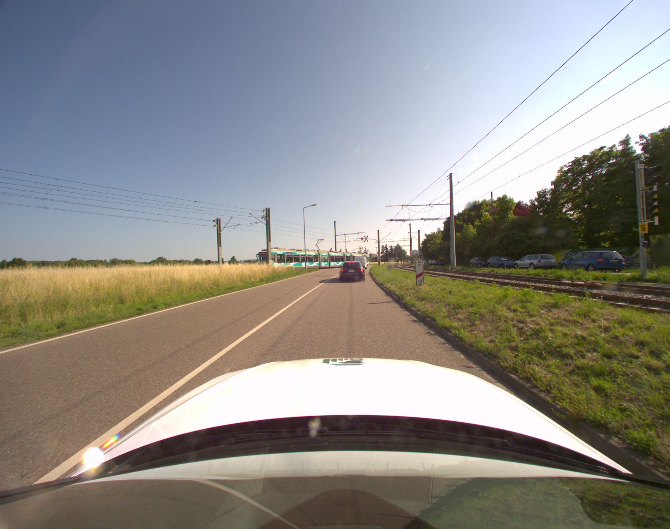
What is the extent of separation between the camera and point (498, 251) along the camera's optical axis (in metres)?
31.6

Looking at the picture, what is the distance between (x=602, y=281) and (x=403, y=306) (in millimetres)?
9487

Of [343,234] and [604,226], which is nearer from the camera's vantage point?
[604,226]

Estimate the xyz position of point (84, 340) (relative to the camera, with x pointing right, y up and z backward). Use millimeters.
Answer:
(-5084, -1526, -4994)

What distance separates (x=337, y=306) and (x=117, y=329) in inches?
224

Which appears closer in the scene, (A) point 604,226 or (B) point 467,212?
(A) point 604,226

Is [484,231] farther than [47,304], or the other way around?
[484,231]

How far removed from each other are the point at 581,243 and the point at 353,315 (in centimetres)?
3906

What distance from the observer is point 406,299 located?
8.46 m

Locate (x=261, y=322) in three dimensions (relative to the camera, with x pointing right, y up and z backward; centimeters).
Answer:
(-196, -147, -628)

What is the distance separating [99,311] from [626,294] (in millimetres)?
15038

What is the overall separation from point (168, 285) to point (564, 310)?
1334 cm

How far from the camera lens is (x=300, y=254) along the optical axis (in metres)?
40.6

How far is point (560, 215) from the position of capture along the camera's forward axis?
106 ft

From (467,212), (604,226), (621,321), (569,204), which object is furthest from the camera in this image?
(467,212)

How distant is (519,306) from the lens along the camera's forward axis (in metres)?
4.91

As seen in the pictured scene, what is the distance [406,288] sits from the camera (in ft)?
35.0

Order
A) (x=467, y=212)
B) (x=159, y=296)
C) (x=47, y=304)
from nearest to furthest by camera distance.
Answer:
(x=47, y=304)
(x=159, y=296)
(x=467, y=212)

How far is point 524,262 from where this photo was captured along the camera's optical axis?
80.8 feet

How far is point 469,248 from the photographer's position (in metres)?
41.5

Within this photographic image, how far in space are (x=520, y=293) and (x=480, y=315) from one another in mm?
1484

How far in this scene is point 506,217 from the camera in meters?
33.7

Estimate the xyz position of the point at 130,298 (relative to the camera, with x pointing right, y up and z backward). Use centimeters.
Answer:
(-777, -130, -932)
